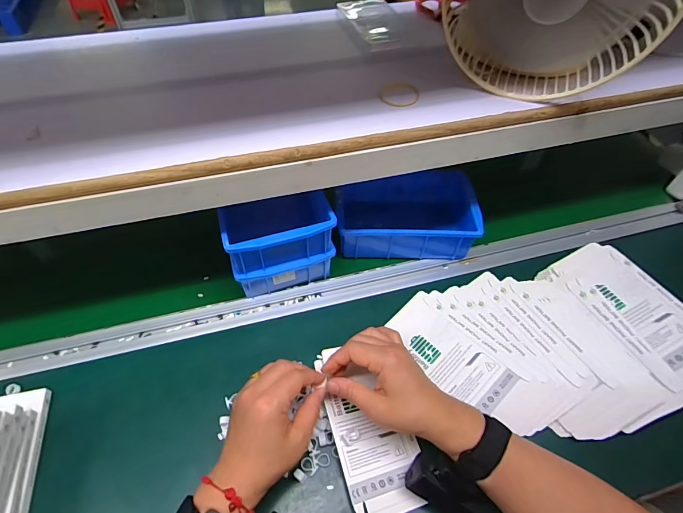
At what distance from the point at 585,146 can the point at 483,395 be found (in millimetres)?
645

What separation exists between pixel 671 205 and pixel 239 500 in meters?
0.767

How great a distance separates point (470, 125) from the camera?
1.330ft

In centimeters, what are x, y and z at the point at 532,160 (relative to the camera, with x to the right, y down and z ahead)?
(47.2, -23.8, 97.7)

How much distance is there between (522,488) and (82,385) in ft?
1.550

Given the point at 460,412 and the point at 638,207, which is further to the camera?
the point at 638,207

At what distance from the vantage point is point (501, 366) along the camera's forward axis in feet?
1.486

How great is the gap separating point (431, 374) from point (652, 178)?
572 mm

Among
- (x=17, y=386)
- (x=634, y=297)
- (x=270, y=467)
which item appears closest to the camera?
(x=270, y=467)

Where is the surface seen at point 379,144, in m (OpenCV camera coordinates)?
(0.037, -0.111, 0.386)

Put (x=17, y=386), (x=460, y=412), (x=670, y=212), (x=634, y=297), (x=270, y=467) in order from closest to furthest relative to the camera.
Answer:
(x=270, y=467)
(x=460, y=412)
(x=17, y=386)
(x=634, y=297)
(x=670, y=212)

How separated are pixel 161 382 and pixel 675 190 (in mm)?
840

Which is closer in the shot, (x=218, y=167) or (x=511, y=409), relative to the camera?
(x=218, y=167)

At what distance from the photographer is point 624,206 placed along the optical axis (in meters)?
0.764

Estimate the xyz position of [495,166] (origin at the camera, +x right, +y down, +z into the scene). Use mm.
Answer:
(426, -248, 1088)

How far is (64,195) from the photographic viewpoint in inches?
12.57

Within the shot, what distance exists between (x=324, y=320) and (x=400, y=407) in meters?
0.178

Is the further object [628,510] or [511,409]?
[511,409]

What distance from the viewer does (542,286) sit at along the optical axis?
0.500 meters

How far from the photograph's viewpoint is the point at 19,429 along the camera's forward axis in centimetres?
37.2

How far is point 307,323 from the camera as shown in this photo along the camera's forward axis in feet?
1.652

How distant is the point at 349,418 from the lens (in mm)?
408

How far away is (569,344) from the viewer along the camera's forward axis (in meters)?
0.454
